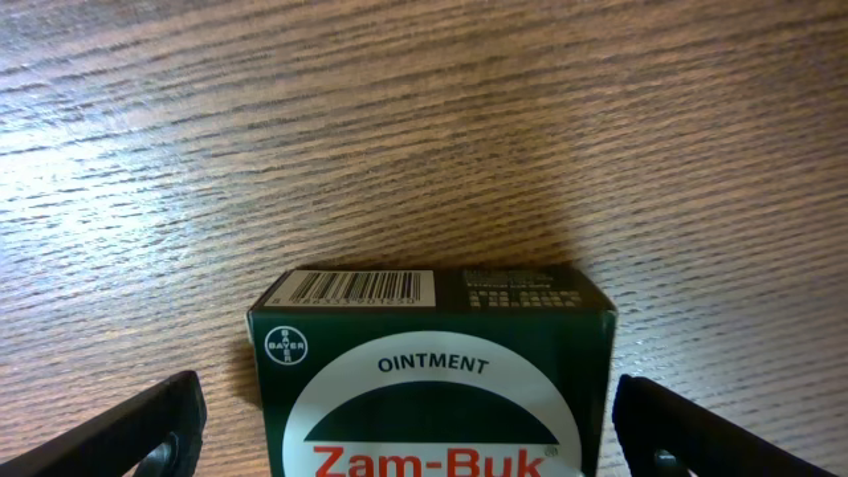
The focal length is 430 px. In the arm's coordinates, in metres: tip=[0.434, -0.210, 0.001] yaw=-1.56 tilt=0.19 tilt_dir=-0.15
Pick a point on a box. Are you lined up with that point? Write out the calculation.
Box: at (433, 369)
Where the gripper would land: (419, 394)
Error right in the picture ≈ 0.003 m
Error up in the picture ≈ 0.016 m
Picture right, in the arm's axes = (cos(yaw), sin(yaw)) = (cos(-1.56), sin(-1.56)) = (0.011, -1.000)
Picture up, in the arm's axes = (-sin(yaw), cos(yaw)) = (1.000, 0.011)
Move = error right × picture right + error up × picture up = 0.003 × (0.011, -1.000) + 0.016 × (1.000, 0.011) = (0.016, -0.003) m
Goal = tip + move = (0.434, -0.210) + (0.016, -0.003) = (0.450, -0.213) m
Distance to move = √(0.016² + (-0.003)²) = 0.016 m
Lined up (within 0.02 m)? 0.016 < 0.02, so yes
